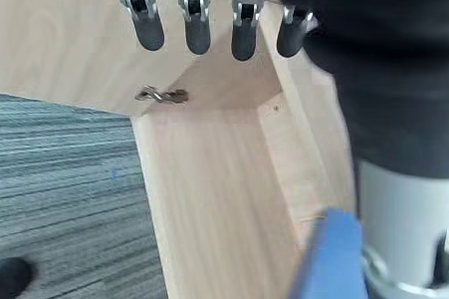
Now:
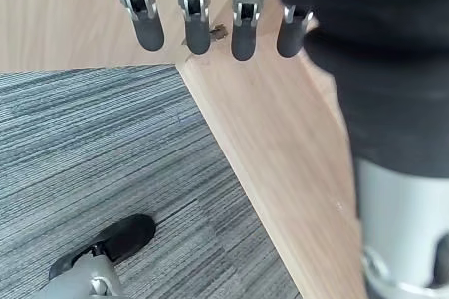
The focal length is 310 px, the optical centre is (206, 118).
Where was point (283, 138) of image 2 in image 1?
[223, 227]
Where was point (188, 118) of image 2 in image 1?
[126, 177]
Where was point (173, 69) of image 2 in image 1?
[127, 120]
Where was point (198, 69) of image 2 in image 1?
[152, 126]
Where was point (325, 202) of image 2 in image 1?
out of view
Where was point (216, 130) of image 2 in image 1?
[152, 200]
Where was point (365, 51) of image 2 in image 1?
on the gripper
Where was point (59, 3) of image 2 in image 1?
out of view
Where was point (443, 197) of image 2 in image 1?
on the gripper
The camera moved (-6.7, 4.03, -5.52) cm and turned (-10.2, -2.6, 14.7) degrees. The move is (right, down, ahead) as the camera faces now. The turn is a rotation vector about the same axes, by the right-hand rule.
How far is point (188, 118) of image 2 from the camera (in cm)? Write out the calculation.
Match in image 1: (126, 177)
Lens distortion: small
With the camera's turn undone = (126, 177) rotated by (10.2, 2.6, -14.7) degrees = (152, 137)
Shift in x = 152 - 188 = -36 px
Pixels from centre = 152 - 206 = -54 px
Depth = (focal length × move right - pixels from centre × move ahead) / shift = (310 × (-6.7) - (-54) × (-5.52)) / (-36) = (-2077 - 298.08) / (-36) = -2375.08 / (-36) = 66.0 cm
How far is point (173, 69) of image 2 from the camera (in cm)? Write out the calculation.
Match in image 1: (127, 120)
Lens distortion: small
With the camera's turn undone = (127, 120) rotated by (10.2, 2.6, -14.7) degrees = (137, 84)
Shift in x = 137 - 173 = -36 px
Pixels from centre = 137 - 206 = -69 px
Depth = (focal length × move right - pixels from centre × move ahead) / shift = (310 × (-6.7) - (-69) × (-5.52)) / (-36) = (-2077 - 380.88) / (-36) = -2457.88 / (-36) = 68.3 cm
